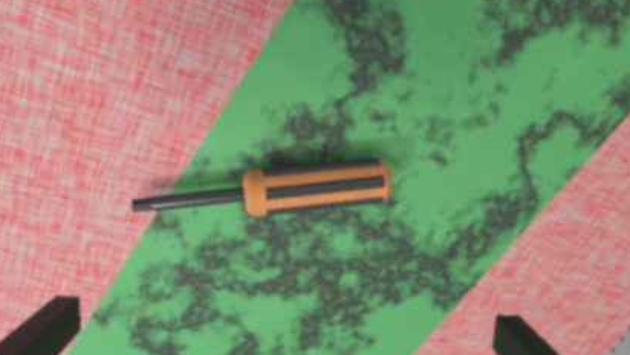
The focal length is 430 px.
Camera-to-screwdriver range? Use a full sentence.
The range from the camera to the screwdriver is 21 cm.
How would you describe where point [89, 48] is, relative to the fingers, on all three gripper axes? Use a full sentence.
My fingers reach point [89, 48] once I move 9 cm to the left, 8 cm up and 9 cm forward.
